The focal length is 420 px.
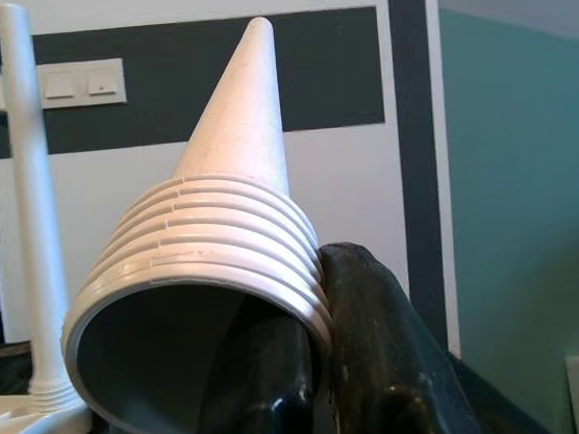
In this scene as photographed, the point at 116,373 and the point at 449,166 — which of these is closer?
the point at 116,373

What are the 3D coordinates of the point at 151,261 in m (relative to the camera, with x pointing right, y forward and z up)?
(-0.022, 0.064, -0.007)

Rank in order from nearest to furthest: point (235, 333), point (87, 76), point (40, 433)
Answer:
point (235, 333), point (40, 433), point (87, 76)

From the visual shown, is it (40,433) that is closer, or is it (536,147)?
(40,433)

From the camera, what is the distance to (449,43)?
81.9 cm

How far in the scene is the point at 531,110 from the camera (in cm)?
82.6

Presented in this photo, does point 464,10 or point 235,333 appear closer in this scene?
point 235,333

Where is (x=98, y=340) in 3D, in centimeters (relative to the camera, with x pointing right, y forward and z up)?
(-3.5, 7.6, -2.3)

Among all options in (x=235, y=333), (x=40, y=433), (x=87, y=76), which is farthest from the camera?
(x=87, y=76)

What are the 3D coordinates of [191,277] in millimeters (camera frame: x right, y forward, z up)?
(-15, 62, -9)

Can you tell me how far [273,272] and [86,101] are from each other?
0.827 metres

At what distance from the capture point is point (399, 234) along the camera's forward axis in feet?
2.640

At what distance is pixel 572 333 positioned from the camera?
83.1 cm

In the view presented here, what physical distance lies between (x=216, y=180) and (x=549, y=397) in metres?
0.990

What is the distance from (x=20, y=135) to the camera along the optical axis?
43.0 cm

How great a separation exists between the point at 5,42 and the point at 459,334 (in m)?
0.851

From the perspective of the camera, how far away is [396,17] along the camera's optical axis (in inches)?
31.51

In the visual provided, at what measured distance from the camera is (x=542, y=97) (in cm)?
82.7

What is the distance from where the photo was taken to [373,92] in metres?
0.794

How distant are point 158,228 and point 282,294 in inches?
0.96

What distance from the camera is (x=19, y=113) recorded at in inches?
16.84

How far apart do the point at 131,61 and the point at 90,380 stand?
803 mm

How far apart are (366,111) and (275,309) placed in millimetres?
773
